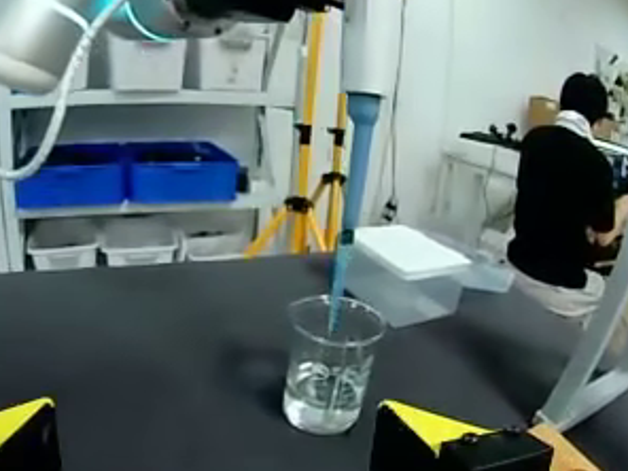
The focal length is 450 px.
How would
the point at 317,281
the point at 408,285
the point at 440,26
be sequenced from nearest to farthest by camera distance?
the point at 408,285, the point at 317,281, the point at 440,26

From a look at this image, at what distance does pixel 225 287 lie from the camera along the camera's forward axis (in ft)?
1.64

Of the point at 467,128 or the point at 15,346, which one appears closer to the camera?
the point at 15,346

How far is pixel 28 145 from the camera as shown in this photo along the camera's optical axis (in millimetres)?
1744

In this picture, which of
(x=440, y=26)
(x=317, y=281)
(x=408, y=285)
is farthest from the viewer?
(x=440, y=26)

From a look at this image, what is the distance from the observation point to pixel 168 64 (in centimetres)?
142.2

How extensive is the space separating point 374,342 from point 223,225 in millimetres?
1889

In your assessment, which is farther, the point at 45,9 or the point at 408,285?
the point at 408,285

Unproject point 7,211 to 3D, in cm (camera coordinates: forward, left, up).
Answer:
(136.7, 111.5, 10.0)

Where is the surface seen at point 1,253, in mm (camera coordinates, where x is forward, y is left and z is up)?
(1401, 1178, -63)

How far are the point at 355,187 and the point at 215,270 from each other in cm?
32.0

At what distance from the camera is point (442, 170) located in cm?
277.9

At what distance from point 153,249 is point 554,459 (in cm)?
166.6

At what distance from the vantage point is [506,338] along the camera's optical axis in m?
0.46

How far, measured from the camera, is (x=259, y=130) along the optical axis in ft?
7.21

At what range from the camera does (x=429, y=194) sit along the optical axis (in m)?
2.84

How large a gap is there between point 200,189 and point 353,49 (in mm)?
1457

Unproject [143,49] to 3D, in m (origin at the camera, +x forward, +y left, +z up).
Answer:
(1.356, 0.556, 0.644)

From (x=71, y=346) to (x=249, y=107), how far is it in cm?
200.7

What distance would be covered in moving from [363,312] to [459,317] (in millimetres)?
227

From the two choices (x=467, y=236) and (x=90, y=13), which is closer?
(x=90, y=13)

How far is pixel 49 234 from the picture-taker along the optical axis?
1.64 meters

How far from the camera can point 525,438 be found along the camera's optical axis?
3.42 inches
